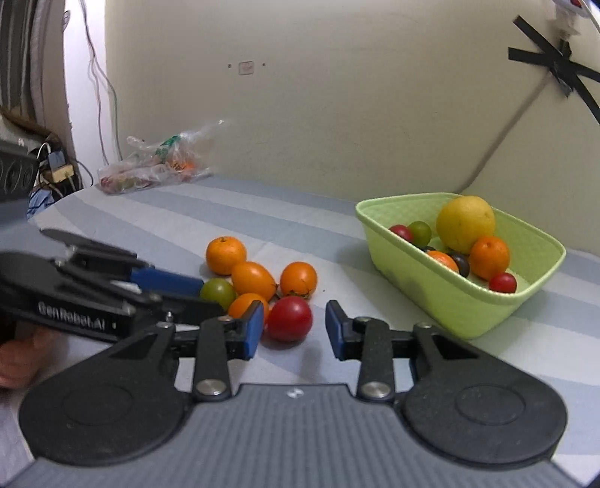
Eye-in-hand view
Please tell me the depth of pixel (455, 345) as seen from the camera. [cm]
7.4
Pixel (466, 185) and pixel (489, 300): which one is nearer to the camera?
pixel (489, 300)
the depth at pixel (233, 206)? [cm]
40.9
